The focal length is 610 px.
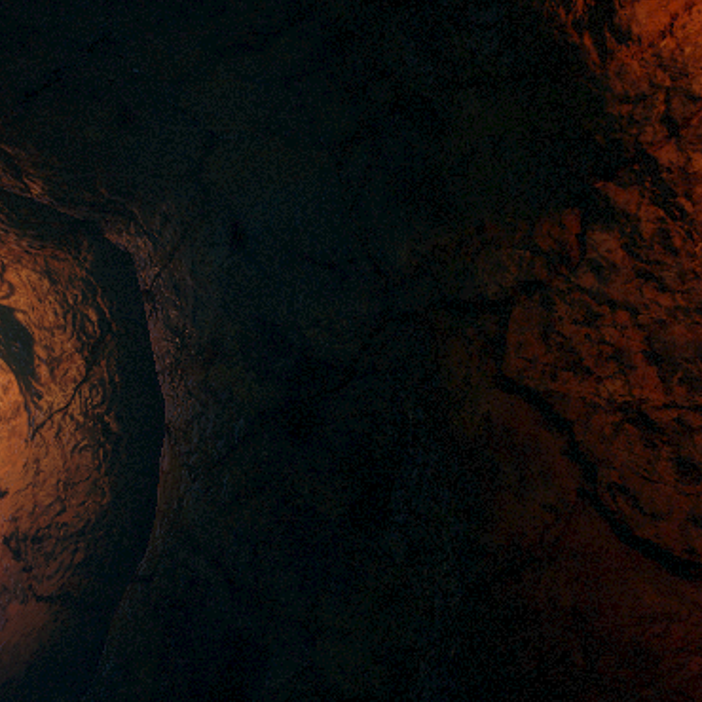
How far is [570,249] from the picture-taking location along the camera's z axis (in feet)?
11.8

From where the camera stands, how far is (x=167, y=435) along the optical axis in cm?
546

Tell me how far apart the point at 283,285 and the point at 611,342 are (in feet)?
8.51

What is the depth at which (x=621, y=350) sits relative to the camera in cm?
342

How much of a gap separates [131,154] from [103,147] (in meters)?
0.24

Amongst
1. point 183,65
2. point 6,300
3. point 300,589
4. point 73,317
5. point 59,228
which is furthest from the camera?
point 6,300

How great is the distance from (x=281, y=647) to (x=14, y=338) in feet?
16.6

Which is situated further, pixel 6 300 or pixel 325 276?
pixel 6 300

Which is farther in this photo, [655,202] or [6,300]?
[6,300]

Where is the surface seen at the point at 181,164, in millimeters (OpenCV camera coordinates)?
(-1444, -1542, 5145)

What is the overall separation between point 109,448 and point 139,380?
77 cm

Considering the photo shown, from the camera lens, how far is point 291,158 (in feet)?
15.8

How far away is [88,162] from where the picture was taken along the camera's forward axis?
16.1 feet

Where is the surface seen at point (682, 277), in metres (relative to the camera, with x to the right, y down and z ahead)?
(1.63, -0.34, 3.32)

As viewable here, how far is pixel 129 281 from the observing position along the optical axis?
6.24 metres

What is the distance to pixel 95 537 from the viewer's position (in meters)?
5.46

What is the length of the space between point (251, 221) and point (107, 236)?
1772mm

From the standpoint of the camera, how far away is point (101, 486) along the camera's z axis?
5715 millimetres

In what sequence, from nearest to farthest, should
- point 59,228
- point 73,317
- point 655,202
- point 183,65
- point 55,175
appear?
1. point 655,202
2. point 183,65
3. point 55,175
4. point 59,228
5. point 73,317

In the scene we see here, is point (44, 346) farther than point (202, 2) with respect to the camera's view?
Yes

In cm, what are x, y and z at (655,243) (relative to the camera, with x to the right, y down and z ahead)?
(149, -51, 332)

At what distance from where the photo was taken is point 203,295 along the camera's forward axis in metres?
5.39

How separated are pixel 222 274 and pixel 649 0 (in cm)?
335
